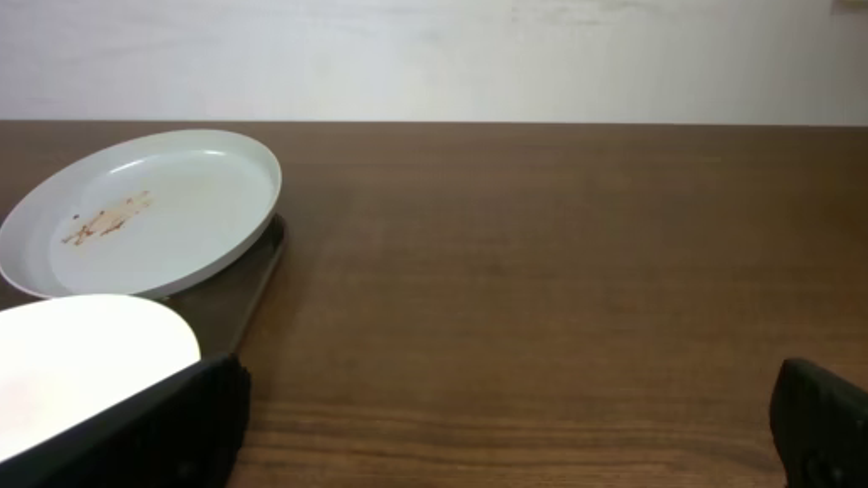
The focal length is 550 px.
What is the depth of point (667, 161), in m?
0.546
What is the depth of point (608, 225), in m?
0.444
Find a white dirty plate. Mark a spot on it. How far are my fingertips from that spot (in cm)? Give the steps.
Where the fingertips would meet: at (505, 383), depth ≈ 9.5 cm
White dirty plate: at (149, 215), depth ≈ 42.1 cm
Ahead = object depth − fingertip depth = 42.1 − 9.5 = 32.6 cm
Right of the fingertips ≈ -27.7 cm
Down from the fingertips ≈ -0.9 cm
Straight-line distance = √(ahead² + right² + down²) = √(32.6² + (-27.7)² + (-0.9)²) = 42.8 cm
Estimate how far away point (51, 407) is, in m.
0.289
